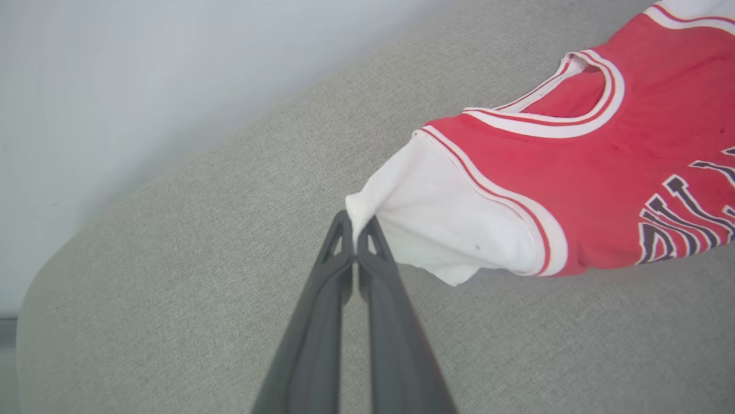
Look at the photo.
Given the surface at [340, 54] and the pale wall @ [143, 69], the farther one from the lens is the surface at [340, 54].
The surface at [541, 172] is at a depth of 21.6 cm.
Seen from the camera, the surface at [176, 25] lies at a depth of 32.3 cm.
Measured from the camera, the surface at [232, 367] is 22.2 cm away.
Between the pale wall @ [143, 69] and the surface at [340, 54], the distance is 28.3 cm.
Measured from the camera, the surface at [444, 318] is 21.4 cm away.
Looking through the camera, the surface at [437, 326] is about 21.2 cm away.
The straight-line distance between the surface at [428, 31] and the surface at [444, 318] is 33.3 cm.
